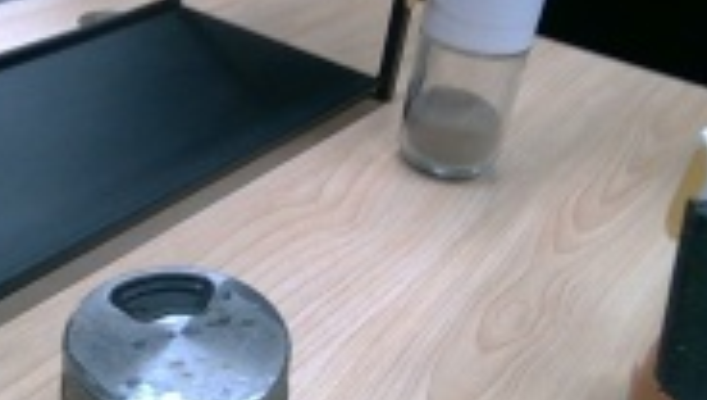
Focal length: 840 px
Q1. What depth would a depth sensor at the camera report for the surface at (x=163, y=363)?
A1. Approx. 0.195 metres.

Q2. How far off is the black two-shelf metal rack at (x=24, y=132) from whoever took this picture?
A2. Approx. 0.466 metres.

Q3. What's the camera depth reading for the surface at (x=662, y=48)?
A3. Approx. 0.935 metres.

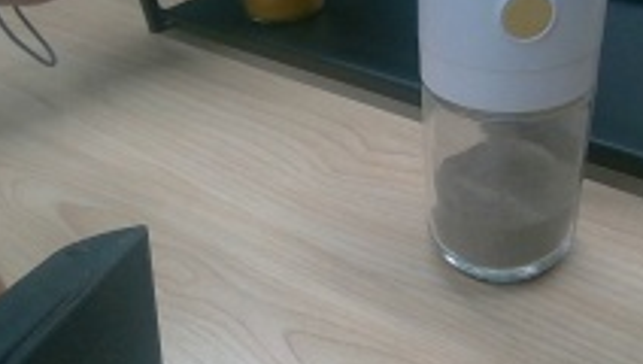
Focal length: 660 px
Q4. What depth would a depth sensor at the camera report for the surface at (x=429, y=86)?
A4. Approx. 0.230 metres.

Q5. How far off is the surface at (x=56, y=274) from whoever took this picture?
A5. Approx. 0.083 metres.

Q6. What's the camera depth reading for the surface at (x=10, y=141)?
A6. Approx. 0.419 metres.

